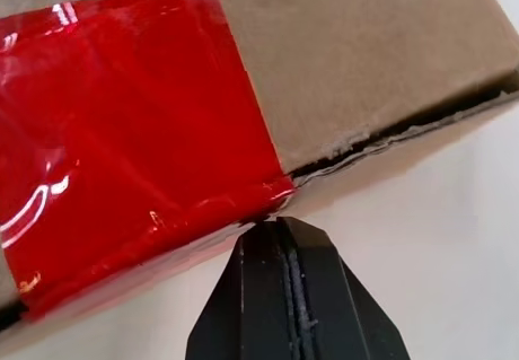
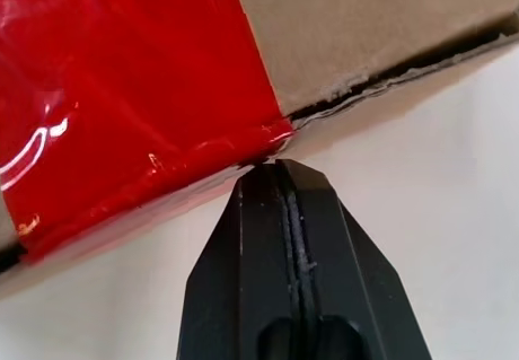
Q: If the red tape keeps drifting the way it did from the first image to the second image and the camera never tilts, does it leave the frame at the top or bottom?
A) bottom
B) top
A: B
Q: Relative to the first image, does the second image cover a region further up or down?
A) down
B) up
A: A
